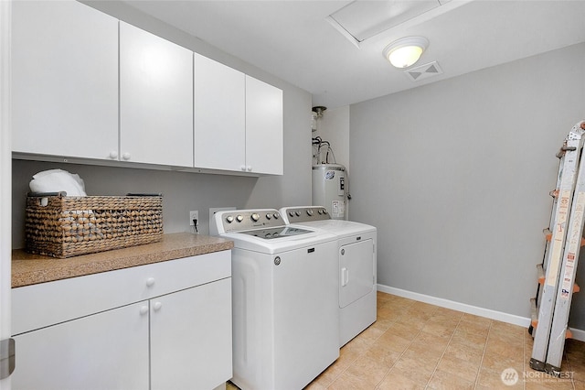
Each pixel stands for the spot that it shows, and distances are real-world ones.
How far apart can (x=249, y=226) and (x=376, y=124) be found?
2086 millimetres

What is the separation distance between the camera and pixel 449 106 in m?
2.72

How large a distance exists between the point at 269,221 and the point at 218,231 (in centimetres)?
50

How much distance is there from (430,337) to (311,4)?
2.59 m

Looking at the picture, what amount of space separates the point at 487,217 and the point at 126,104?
2.97m

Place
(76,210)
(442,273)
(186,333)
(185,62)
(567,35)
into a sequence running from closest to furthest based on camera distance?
(76,210), (186,333), (185,62), (567,35), (442,273)

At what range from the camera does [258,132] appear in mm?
2078

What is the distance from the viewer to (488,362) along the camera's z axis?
1872 millimetres

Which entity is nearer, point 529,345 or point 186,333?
point 186,333

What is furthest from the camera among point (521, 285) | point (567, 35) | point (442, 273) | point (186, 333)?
point (442, 273)

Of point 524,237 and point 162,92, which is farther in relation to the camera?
point 524,237

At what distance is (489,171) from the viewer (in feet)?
8.22

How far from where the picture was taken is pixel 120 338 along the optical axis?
3.64ft

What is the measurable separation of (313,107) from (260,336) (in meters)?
2.88

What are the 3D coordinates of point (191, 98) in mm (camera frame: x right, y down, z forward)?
(-619, -591, 1662)

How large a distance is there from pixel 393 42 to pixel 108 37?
6.09 ft

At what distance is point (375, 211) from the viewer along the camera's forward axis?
129 inches

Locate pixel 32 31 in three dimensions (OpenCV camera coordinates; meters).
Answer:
(-1.07, -0.67, 1.11)

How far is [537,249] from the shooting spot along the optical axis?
7.50 feet

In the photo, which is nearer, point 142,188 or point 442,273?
point 142,188

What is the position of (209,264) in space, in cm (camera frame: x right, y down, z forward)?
(-44, 36, 143)

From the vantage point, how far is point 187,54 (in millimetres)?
1649

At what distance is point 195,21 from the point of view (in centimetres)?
187
